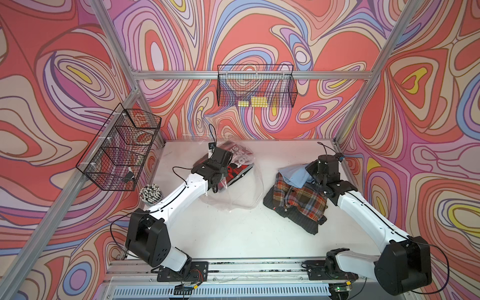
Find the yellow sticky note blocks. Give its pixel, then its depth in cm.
(258, 101), 84.0 cm
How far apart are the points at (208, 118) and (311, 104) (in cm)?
62.6
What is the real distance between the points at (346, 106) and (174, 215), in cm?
110.3
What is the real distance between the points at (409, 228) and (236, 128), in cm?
97.1
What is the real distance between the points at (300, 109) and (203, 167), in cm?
77.0
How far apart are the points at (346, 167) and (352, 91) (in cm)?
45.2
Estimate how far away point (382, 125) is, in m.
0.872
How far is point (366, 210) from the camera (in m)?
0.505
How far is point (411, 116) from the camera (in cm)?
71.4
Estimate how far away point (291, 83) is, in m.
0.893
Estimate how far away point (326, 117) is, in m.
1.147
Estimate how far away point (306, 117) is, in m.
1.140
